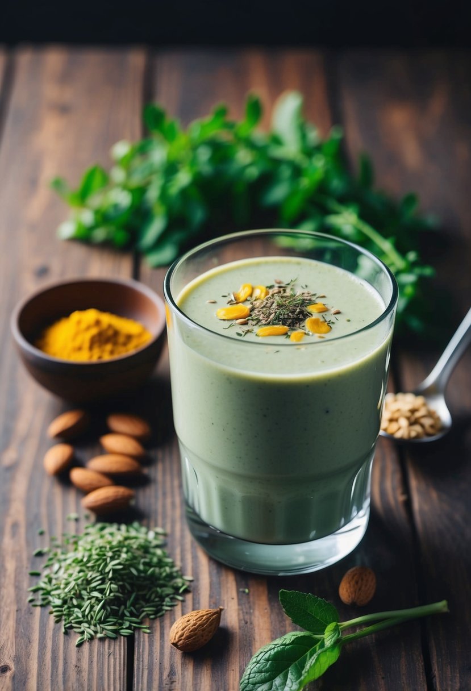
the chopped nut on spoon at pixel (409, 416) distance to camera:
514 millimeters
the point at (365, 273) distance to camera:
453 millimeters
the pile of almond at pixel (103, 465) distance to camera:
499 millimeters
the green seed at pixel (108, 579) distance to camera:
450 millimeters
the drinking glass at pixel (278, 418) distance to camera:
422 millimeters
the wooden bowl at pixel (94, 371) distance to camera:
511 millimeters
